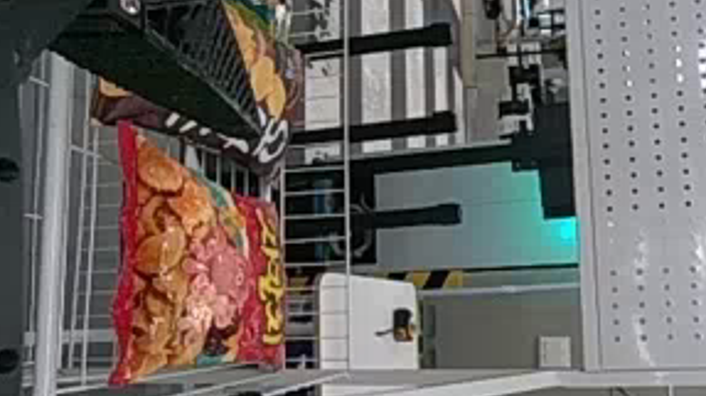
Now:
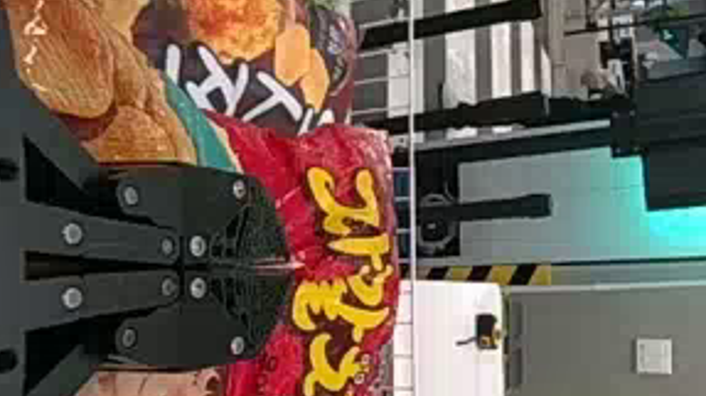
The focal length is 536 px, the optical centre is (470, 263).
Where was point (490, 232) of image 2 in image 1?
[404, 239]
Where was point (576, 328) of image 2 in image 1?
[486, 329]
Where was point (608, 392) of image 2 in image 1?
hidden
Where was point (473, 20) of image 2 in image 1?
[388, 44]
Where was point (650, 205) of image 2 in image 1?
[546, 213]
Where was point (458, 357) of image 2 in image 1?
[378, 347]
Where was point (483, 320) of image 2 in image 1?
[399, 315]
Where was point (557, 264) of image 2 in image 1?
[468, 270]
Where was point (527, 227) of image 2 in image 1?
[439, 234]
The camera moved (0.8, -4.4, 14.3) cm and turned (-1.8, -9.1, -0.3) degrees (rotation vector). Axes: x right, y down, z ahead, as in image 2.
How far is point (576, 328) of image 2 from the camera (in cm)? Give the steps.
Match in image 1: (486, 329)
Lens distortion: small
Without the rotation = (486, 329) rotated by (1.8, 9.1, 0.3) degrees = (572, 313)
Parallax in y = 313 − 328 = -15 px
Pixels from centre = 313 − 263 = 50 px
Depth = (focal length × move down − pixels from centre × move ahead) ÷ parallax = (536 × (-4.4) − 50 × 14.3) ÷ (-15) = (-2358.4 − 715) ÷ (-15) = -3073.4 ÷ (-15) = 204.9 cm
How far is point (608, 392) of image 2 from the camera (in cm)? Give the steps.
Match in image 1: hidden, so can't triangulate
Depth by eye ≈ 197.8 cm
